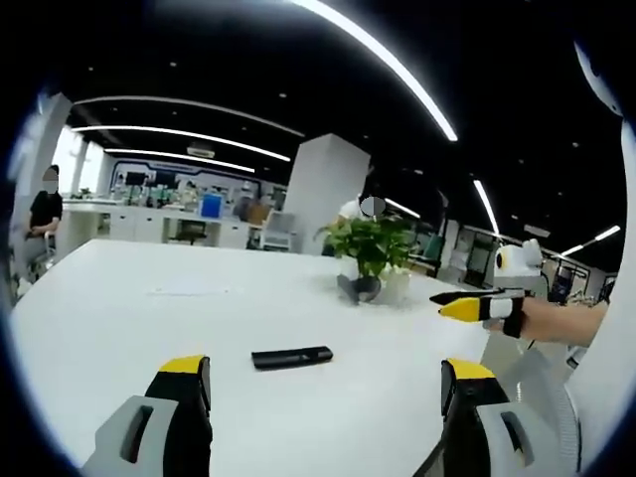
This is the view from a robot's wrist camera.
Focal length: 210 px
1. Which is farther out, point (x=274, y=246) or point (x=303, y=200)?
Point (x=303, y=200).
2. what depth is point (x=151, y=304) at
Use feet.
1.1 ft.
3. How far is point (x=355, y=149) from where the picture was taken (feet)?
10.7 ft.
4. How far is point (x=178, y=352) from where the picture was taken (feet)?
0.8 ft.
